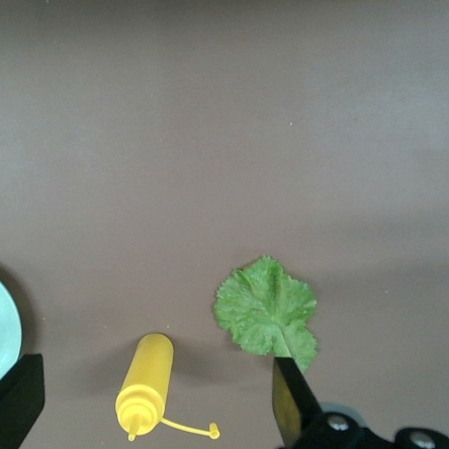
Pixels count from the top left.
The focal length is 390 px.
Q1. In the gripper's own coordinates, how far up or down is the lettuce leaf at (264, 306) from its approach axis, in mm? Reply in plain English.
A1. The up/down offset of the lettuce leaf at (264, 306) from the tool axis, in the tool frame, is 83 millimeters down.

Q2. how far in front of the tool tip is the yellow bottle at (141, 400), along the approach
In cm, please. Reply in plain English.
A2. For the fingertips to be even with the yellow bottle at (141, 400), the arm must advance 18.7 centimeters.

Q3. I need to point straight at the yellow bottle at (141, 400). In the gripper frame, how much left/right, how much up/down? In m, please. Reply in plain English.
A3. The sideways and vertical offset from the gripper's axis to the yellow bottle at (141, 400) is 0.031 meters left and 0.129 meters down.

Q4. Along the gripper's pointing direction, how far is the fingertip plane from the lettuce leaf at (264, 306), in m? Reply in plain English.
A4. The forward offset of the lettuce leaf at (264, 306) from the gripper's fingertips along the approach axis is 0.318 meters.

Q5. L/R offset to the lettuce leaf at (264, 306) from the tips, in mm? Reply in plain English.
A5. Laterally, the lettuce leaf at (264, 306) lies away from the gripper tips by 110 millimeters right.

